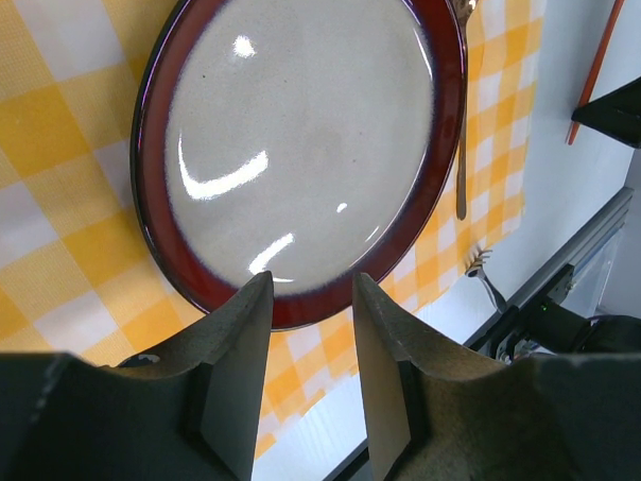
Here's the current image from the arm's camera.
the spoon located at (463,2) left/right from fingers: Right 9 cm.
fingertips → the red-rimmed plate located at (299,104): 9 cm.
the spoon located at (463,2) forward distance from tips along the gripper's pointing direction: 17 cm.
